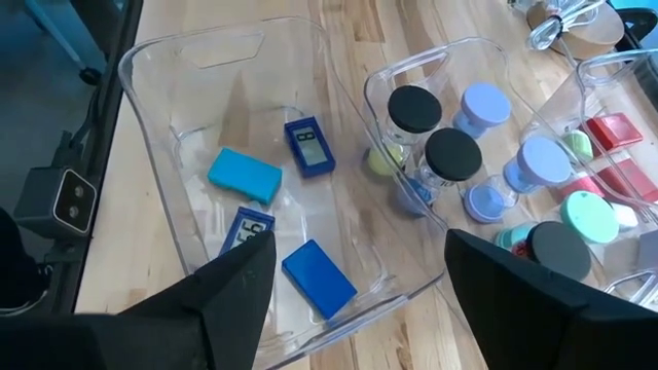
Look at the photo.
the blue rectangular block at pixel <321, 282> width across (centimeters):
3.6
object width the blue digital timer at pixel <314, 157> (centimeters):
3.6
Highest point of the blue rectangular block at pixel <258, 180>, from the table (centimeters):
1.9
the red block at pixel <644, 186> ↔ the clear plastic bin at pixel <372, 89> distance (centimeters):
34.2
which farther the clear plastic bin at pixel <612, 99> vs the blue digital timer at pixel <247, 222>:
clear plastic bin
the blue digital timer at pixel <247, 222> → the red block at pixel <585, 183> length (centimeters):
36.0
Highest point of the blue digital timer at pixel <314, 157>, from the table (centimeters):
1.6
